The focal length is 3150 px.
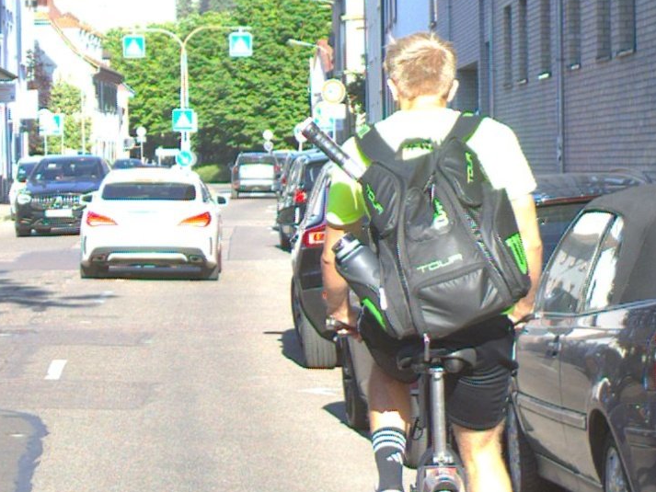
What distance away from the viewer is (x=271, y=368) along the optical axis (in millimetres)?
23969

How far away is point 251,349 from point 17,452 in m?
9.10

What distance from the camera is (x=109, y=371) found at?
76.1 ft

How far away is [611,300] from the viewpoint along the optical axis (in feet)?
40.4

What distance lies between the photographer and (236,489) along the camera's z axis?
1497 cm

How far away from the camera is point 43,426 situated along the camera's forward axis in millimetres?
18387

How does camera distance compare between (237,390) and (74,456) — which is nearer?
(74,456)

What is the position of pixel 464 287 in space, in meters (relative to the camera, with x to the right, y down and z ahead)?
(0.34, 0.10, 7.82)

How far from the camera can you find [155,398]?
20535mm

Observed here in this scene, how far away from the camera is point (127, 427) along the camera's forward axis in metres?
18.6

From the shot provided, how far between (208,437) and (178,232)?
21.2 m

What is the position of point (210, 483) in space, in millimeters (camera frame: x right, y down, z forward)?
(-571, 1143, 15309)

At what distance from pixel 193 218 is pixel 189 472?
77.1 feet

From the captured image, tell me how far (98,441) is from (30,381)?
14.4ft

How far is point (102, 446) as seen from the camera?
17172 millimetres

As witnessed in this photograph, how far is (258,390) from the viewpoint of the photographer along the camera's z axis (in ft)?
70.5

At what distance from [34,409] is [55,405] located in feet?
2.59

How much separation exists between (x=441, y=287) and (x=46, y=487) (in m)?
7.30

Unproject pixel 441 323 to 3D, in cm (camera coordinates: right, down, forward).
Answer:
(28, 19, 789)
